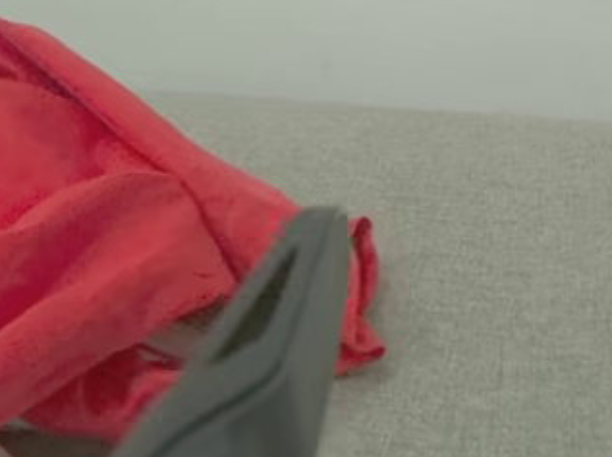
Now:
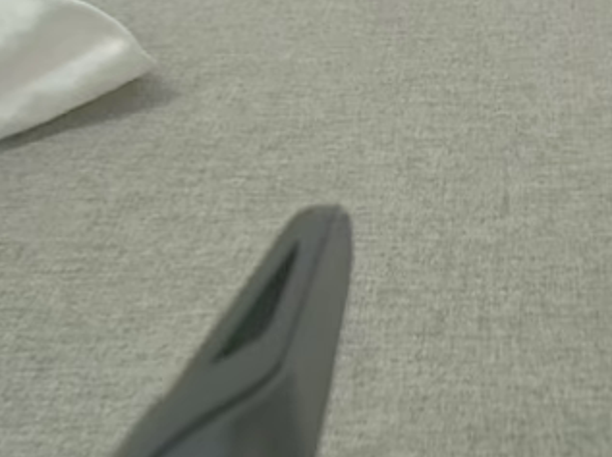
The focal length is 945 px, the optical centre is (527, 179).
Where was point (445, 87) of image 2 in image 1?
[455, 267]
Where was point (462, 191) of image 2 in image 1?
[465, 362]
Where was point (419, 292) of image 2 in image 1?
[424, 447]
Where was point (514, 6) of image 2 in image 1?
[517, 198]
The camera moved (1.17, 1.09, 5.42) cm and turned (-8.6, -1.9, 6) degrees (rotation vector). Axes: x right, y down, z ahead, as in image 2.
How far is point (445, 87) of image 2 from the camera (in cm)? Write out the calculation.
Same point in image 1: (455, 267)
Lens distortion: small
Without the rotation = (455, 267) rotated by (8.6, 1.9, -6) degrees = (489, 130)
Shift in x = 489 − 445 = 44 px
Pixels from centre = 489 − 527 = -38 px
Depth = (focal length × move right − pixels from centre × move ahead) ÷ shift = (945 × 1.17 − (-38) × 5.42) ÷ 44 = (1105.65 − (-205.96)) ÷ 44 = 1311.61 ÷ 44 = 29.8 cm
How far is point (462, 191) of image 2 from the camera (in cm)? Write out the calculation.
Same point in image 1: (465, 362)
Lens distortion: small
Without the rotation = (465, 362) rotated by (8.6, 1.9, -6) degrees = (509, 222)
Shift in x = 509 − 462 = 47 px
Pixels from centre = 509 − 527 = -18 px
Depth = (focal length × move right − pixels from centre × move ahead) ÷ shift = (945 × 1.17 − (-18) × 5.42) ÷ 47 = (1105.65 − (-97.56)) ÷ 47 = 1203.21 ÷ 47 = 25.6 cm
